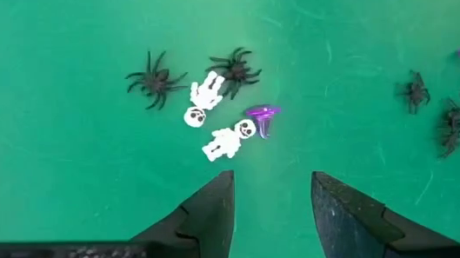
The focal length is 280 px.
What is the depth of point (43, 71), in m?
0.15
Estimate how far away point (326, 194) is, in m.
0.09
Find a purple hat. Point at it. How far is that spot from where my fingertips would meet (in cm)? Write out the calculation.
Where the fingertips would meet: pixel (274, 183), depth: about 11.0 cm
Purple hat: pixel (263, 116), depth: about 18.7 cm
Forward = object depth - fingertip depth = 18.7 - 11.0 = 7.7 cm
Right of the fingertips: about 0.0 cm
Down from the fingertips: about -3.0 cm
Straight-line distance = sqrt(forward^2 + right^2 + down^2) = sqrt(7.7^2 + 0.0^2 + (-3.0)^2) = 8.3 cm
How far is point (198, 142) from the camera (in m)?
0.18
